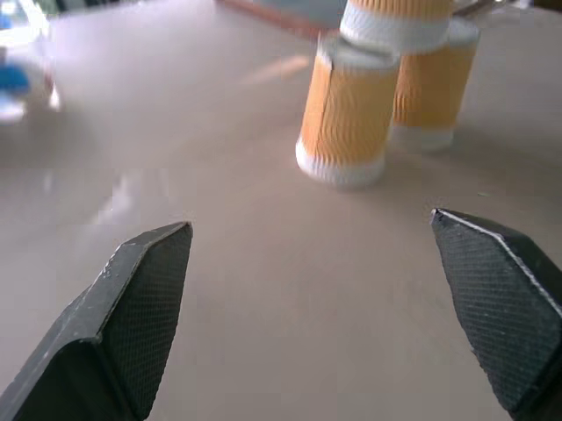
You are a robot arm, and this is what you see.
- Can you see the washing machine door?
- No
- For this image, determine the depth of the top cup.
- ~7.6 inches
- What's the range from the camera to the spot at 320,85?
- ~8.7 inches
